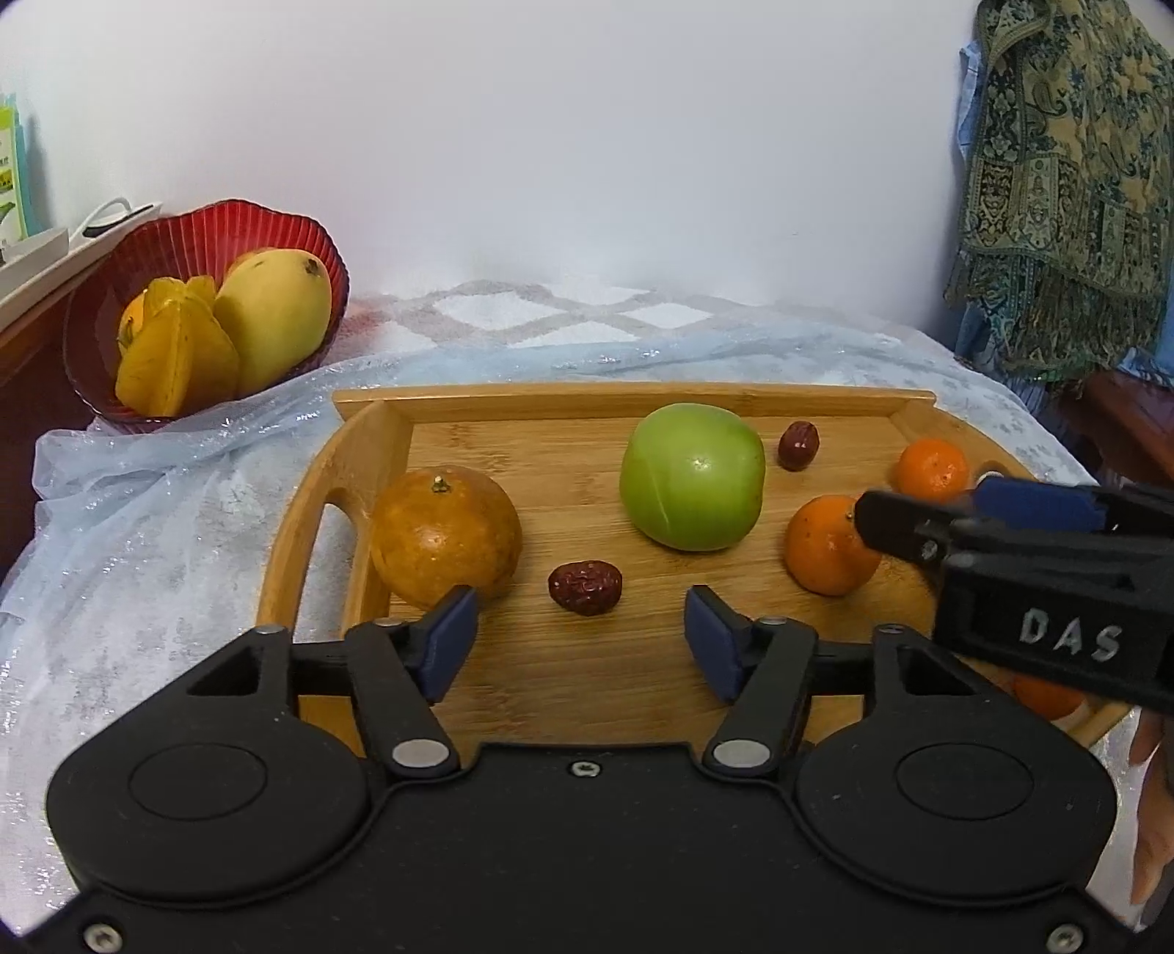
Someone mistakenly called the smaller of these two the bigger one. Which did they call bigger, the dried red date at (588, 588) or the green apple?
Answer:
The dried red date
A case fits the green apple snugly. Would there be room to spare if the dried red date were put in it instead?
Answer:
Yes
